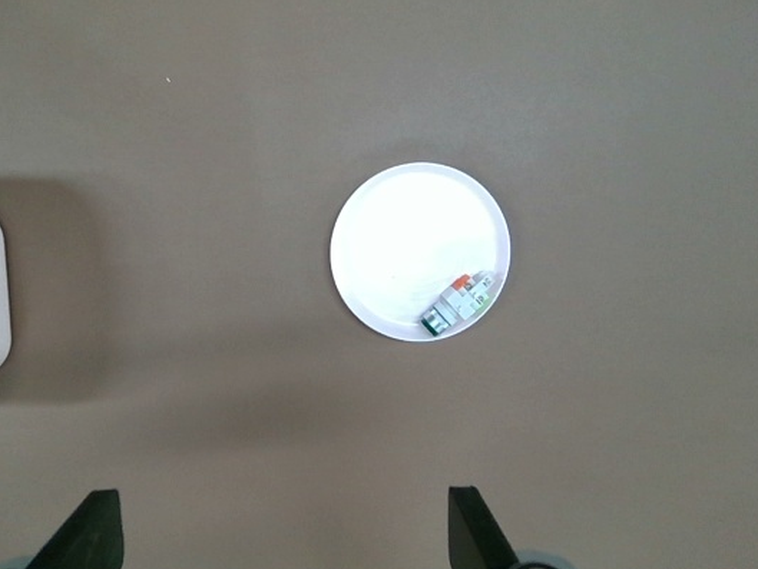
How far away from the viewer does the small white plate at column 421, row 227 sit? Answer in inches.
Approx. 22.8 inches

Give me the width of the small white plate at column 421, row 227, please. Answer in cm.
Approx. 18.4 centimetres

